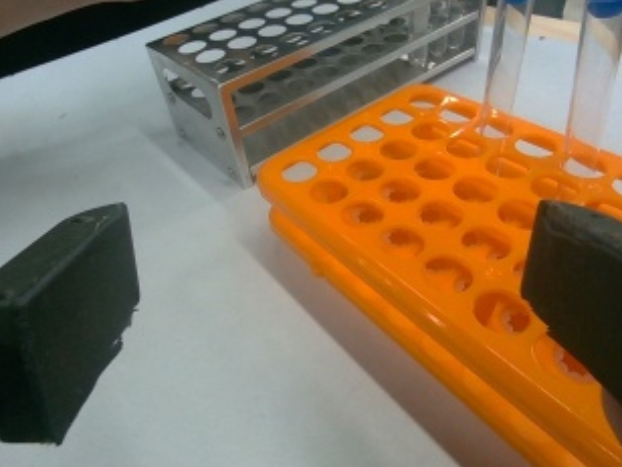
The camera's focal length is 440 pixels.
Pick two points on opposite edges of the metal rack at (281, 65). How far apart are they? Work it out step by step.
Real span ≈ 25.7 cm
Edges: (176, 123), (482, 7)
Span in pixels = √((482 - 176)² + (123 - 7)²) = 327 px
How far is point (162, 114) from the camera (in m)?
0.377
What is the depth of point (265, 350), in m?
0.200
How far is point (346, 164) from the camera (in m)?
0.212
